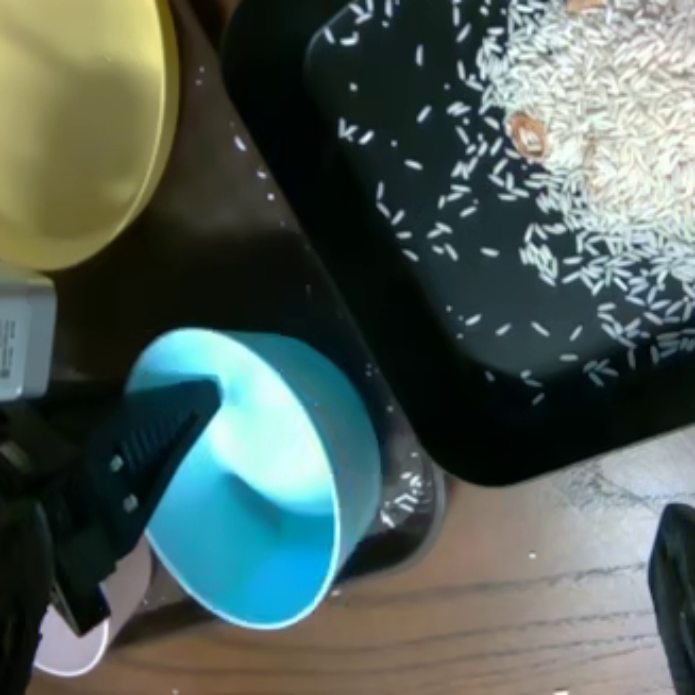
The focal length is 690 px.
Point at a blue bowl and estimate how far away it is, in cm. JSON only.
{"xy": [275, 485], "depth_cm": 32.2}
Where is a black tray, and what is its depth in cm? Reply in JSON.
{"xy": [370, 249], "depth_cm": 26.4}
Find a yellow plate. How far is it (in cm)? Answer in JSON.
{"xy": [41, 90], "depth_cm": 33.3}
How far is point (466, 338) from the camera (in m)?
0.262
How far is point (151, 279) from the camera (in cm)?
33.1
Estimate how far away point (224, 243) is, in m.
0.305
